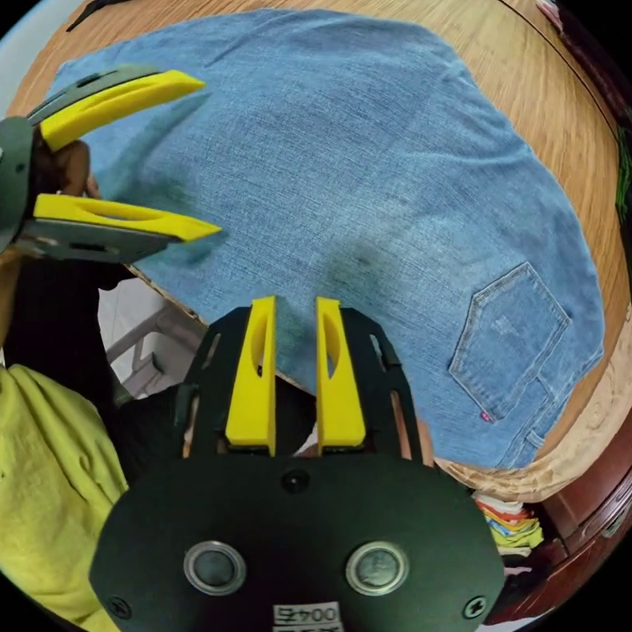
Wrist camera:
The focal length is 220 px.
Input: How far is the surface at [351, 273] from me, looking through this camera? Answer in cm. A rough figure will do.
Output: approximately 16 centimetres
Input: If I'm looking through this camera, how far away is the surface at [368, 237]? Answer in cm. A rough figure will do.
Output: approximately 15 centimetres
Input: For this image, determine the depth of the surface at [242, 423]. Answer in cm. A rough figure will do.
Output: approximately 6 centimetres
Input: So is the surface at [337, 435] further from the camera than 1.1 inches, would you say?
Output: yes
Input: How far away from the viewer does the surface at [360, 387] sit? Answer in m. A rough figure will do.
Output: approximately 0.07 metres
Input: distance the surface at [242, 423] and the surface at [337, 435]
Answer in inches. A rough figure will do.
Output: approximately 1 inch
